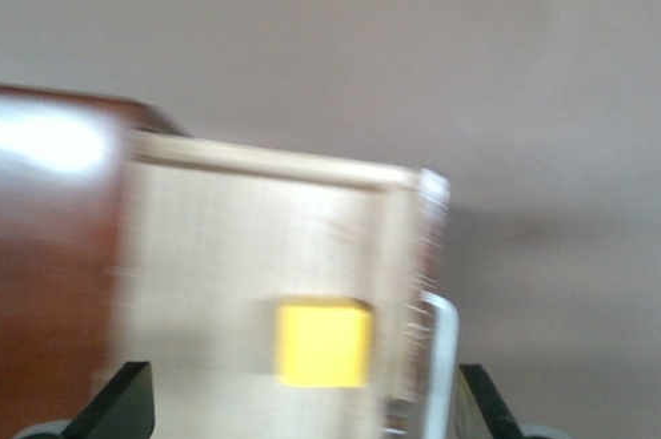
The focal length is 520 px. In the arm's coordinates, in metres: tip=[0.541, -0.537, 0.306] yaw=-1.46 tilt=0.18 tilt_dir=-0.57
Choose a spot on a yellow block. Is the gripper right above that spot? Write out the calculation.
Yellow block: pixel (323, 331)
Spot straight below the gripper: (292, 309)
Gap right in the picture ~ 0.019 m
Gap up in the picture ~ -0.014 m
Picture right, in the arm's axes = (cos(yaw), sin(yaw)) = (cos(-1.46), sin(-1.46)) = (0.111, -0.994)
Picture up, in the arm's axes = (-sin(yaw), cos(yaw)) = (0.994, 0.111)
Move = gap right * picture right + gap up * picture up = 0.019 * (0.111, -0.994) + (-0.014) * (0.994, 0.111) = (-0.012, -0.020) m
Goal = tip + move = (0.541, -0.537) + (-0.012, -0.020) = (0.529, -0.557) m
Distance to move = sqrt((-0.012)**2 + (-0.020)**2) = 0.023 m
Lined up (within 0.02 m)? 0.023 >= 0.02, so no
